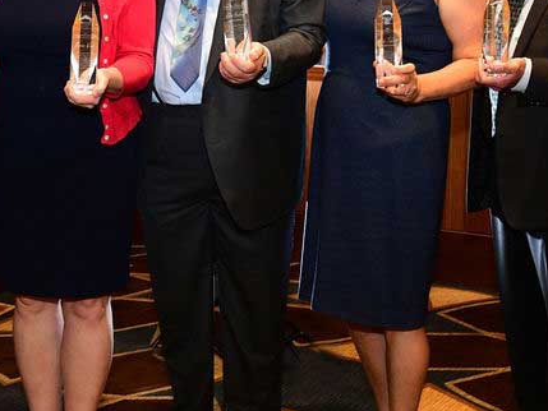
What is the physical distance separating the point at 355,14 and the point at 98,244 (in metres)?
0.89

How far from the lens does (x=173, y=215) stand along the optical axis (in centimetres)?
299

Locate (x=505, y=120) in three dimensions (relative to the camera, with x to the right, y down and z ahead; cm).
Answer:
(59, -22, 295)

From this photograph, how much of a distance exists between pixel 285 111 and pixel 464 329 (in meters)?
2.03

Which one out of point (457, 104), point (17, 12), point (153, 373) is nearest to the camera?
point (17, 12)

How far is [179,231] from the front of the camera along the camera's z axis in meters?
3.00

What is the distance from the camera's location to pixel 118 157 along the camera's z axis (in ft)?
9.25

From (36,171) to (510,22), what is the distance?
1273 mm

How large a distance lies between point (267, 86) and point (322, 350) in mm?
1789

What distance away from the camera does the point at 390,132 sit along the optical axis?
9.47 feet

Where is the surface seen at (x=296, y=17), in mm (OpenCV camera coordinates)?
(59, -483, 2860)

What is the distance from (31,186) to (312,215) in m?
0.79

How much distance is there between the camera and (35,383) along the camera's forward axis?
3.01 metres

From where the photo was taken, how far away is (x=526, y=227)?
296 centimetres

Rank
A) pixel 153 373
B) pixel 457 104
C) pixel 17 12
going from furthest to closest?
pixel 457 104
pixel 153 373
pixel 17 12

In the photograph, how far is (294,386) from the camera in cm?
399

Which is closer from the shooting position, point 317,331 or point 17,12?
point 17,12

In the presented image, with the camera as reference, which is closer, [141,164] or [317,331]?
[141,164]

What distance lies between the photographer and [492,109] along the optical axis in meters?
3.06

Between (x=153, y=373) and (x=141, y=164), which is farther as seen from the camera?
(x=153, y=373)

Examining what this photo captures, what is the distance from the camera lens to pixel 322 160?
3028 millimetres

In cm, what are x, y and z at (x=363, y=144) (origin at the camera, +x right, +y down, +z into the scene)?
(23, -16, 292)

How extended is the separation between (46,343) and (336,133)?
96 centimetres
